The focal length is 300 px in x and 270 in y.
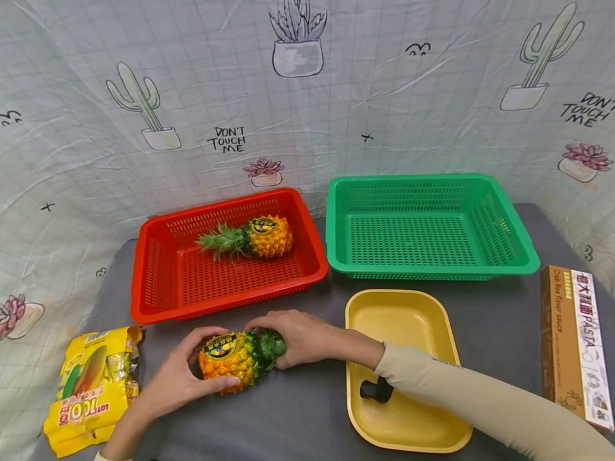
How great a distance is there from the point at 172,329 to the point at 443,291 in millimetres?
568

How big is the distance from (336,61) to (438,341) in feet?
1.741

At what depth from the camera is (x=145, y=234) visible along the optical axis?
613 mm

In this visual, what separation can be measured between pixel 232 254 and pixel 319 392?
1.119 ft

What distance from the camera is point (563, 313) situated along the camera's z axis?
518mm

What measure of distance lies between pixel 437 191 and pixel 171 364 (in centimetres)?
64.1

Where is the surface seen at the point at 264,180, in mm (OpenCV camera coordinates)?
(-94, -121, 661)

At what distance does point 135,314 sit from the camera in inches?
19.46

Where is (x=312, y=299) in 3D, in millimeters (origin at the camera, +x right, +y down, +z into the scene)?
(11, 154, 607)

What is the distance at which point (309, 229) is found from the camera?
1.970ft

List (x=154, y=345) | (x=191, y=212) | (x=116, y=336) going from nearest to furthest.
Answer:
(x=116, y=336), (x=154, y=345), (x=191, y=212)

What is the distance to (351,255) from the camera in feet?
2.175

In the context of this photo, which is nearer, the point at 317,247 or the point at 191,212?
the point at 317,247

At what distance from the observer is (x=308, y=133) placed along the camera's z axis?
57.3 centimetres

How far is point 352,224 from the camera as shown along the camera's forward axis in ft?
2.353

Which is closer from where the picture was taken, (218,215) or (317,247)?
(317,247)

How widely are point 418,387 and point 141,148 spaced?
23.93 inches

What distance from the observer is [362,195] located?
0.708m

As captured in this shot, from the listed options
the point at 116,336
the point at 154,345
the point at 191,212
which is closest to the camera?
the point at 116,336

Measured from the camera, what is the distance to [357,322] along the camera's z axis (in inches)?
21.25

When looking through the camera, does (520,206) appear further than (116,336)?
Yes

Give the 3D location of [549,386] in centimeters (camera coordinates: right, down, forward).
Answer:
(35.9, 25.6, 45.6)

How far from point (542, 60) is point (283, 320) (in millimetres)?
593
